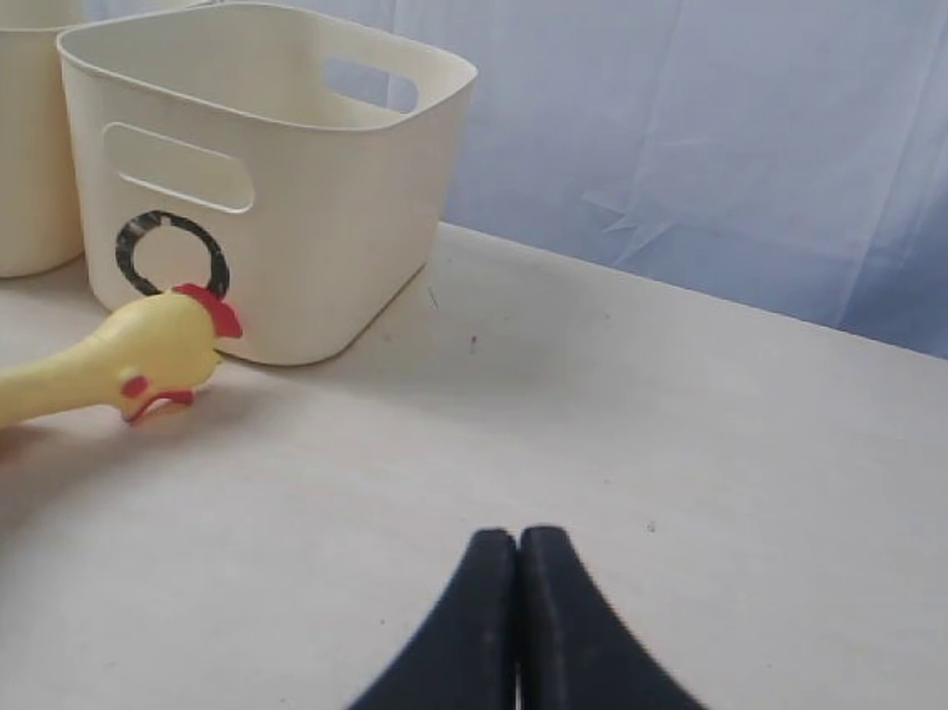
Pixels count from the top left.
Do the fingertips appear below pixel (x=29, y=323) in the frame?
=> yes
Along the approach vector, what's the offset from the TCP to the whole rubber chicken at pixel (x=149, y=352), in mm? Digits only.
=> 257
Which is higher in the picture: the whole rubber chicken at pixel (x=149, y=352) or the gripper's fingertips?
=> the whole rubber chicken at pixel (x=149, y=352)
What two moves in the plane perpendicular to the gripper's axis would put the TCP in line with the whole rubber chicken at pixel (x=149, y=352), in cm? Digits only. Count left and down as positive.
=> [+16.5, +5.4]
